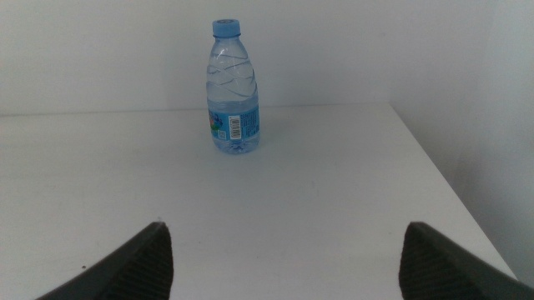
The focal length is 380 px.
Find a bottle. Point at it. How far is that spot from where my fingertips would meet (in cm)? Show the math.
Where the fingertips would meet: at (285, 253), depth ≈ 11.9 cm
Bottle: at (230, 84), depth ≈ 46.0 cm
Forward = object depth - fingertip depth = 46.0 - 11.9 = 34.1 cm
Right of the fingertips ≈ -4.5 cm
Down from the fingertips ≈ -11.5 cm
Distance = √(forward² + right² + down²) = √(34.1² + (-4.5)² + (-11.5)²) = 36.3 cm
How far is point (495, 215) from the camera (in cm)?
58.5
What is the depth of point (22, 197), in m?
0.430
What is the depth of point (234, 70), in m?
0.456
